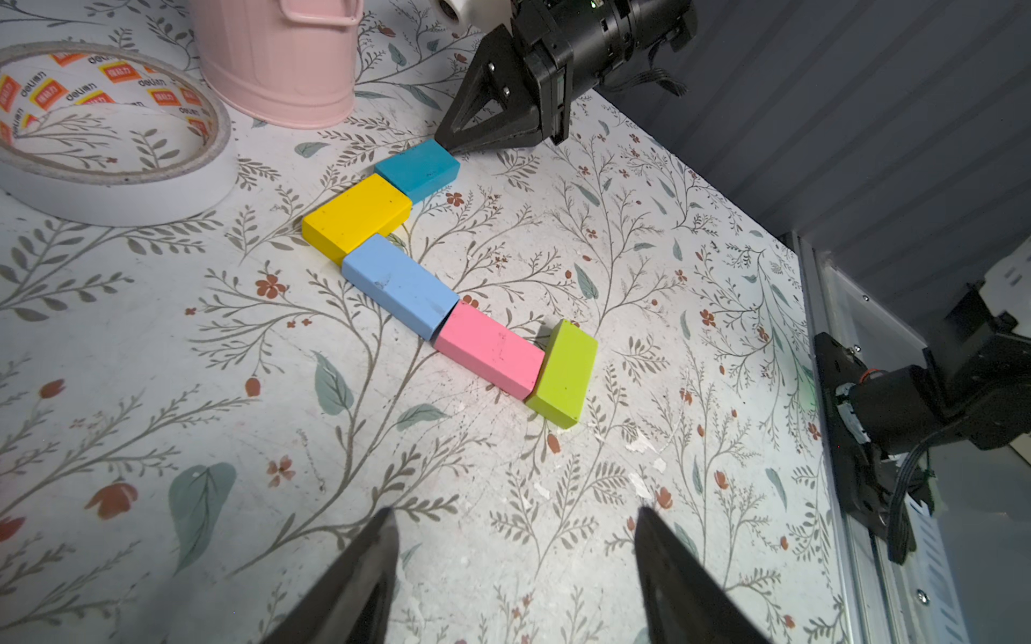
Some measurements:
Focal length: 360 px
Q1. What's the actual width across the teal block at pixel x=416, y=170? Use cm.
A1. 3.4

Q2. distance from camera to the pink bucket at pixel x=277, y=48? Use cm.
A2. 20.3

